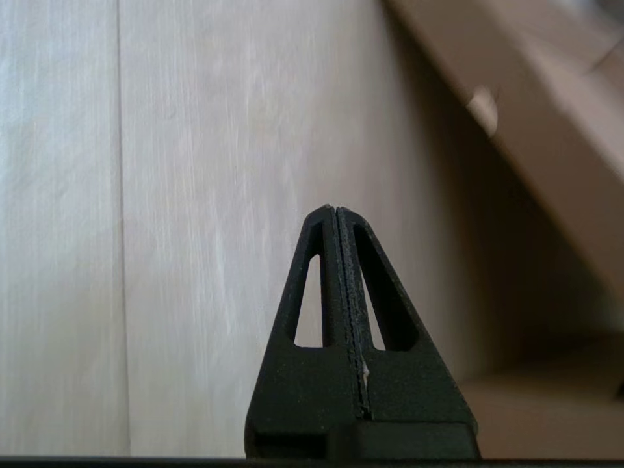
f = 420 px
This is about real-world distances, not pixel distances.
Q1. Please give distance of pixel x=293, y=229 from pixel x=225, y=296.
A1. Going straight from pixel x=293, y=229 to pixel x=225, y=296 covers 4.9 cm.

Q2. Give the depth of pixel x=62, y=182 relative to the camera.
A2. From where the picture was taken, pixel x=62, y=182 is about 15.0 cm away.

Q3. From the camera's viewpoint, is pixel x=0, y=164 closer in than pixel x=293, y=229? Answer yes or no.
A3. yes

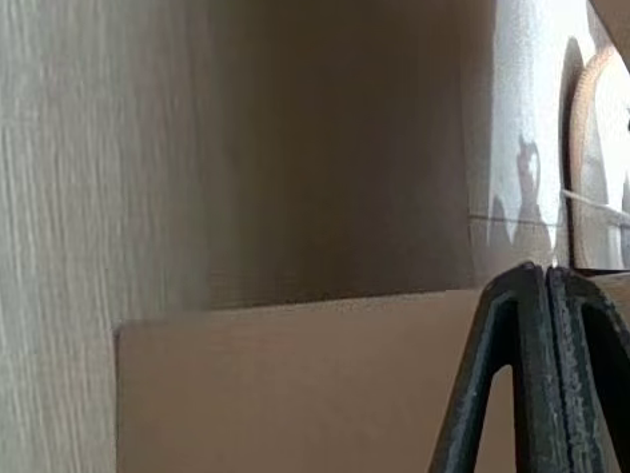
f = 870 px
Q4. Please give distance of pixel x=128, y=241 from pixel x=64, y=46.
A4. Going straight from pixel x=128, y=241 to pixel x=64, y=46 covers 4.0 cm.

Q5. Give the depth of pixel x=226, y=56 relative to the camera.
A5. From where the picture was taken, pixel x=226, y=56 is about 23.7 cm away.

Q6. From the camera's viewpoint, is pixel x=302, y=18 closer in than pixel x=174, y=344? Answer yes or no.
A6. no

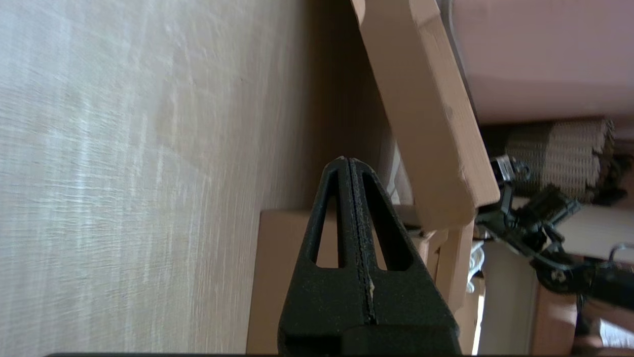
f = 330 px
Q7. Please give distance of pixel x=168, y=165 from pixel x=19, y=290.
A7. Going straight from pixel x=168, y=165 to pixel x=19, y=290 covers 8.0 cm.

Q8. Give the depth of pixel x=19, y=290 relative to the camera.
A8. From where the picture was taken, pixel x=19, y=290 is about 12.2 cm away.

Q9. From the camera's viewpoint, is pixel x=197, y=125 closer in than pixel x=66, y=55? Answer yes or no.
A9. no

